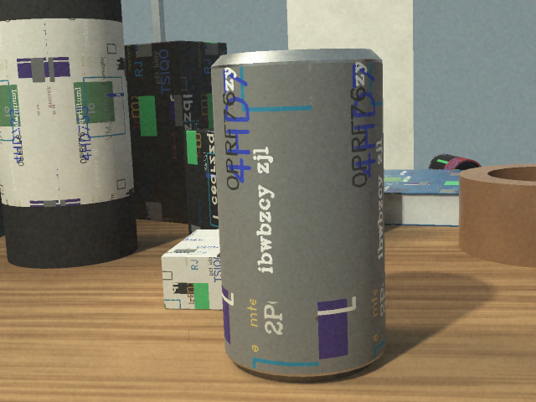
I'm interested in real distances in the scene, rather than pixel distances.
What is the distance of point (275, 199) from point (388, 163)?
53.76 inches

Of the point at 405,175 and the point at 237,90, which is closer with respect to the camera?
the point at 237,90

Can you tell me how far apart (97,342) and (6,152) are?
18.9 cm

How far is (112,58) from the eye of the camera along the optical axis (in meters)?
0.46

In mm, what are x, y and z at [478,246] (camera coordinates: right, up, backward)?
(130, -28, -439)

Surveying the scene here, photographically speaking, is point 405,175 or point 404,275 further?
point 405,175

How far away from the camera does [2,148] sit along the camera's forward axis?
45.6cm

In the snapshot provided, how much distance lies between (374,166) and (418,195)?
0.945ft

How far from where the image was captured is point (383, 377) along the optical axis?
26.9 centimetres

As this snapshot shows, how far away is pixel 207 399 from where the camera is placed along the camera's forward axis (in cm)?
25.6

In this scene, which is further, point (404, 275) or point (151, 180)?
point (151, 180)

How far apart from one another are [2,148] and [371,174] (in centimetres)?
28.6

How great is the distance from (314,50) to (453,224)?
323 millimetres

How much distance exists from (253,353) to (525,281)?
0.614 feet

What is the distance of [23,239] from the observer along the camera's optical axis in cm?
45.8

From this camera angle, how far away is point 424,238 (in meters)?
0.50

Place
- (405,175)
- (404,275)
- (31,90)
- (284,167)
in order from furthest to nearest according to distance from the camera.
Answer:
1. (405,175)
2. (31,90)
3. (404,275)
4. (284,167)

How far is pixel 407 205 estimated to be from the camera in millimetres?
546

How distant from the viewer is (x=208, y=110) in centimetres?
59.9

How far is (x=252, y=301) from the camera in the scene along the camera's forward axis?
0.27 meters

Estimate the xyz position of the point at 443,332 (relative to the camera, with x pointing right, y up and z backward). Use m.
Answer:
(0.077, -0.058, -0.314)

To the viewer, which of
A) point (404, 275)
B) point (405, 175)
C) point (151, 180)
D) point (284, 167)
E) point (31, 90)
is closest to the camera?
point (284, 167)

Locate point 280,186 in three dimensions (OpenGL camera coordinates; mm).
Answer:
(5, 5, -252)
